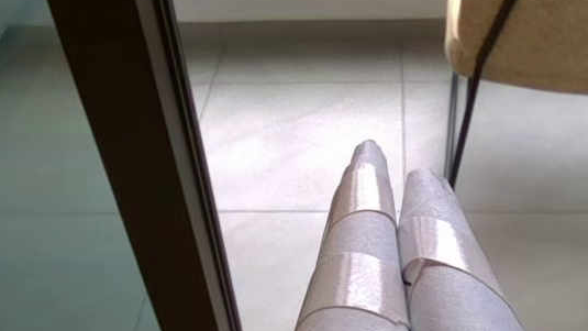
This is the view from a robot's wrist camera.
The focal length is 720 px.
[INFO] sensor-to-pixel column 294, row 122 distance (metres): 2.10
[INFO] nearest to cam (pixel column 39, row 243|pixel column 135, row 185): pixel column 135, row 185
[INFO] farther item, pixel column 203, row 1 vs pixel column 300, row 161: pixel column 203, row 1
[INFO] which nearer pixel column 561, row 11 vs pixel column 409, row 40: pixel column 561, row 11
